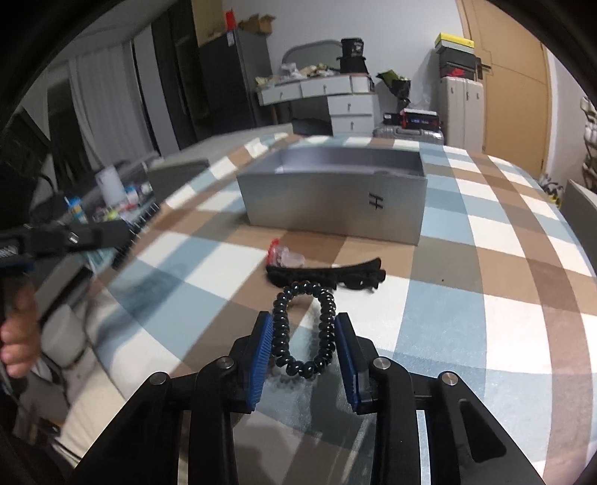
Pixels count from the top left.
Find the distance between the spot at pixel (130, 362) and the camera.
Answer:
roughly 13.3 cm
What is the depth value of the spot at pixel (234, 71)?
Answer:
roughly 144.6 cm
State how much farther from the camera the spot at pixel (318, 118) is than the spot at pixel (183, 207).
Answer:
roughly 155.7 cm
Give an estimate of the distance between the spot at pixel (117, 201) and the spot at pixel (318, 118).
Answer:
roughly 185.2 cm
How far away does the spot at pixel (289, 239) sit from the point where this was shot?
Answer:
roughly 22.8 cm
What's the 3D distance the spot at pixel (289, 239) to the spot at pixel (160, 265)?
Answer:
roughly 15.6 cm
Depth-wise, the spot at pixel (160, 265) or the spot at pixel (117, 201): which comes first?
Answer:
the spot at pixel (160, 265)
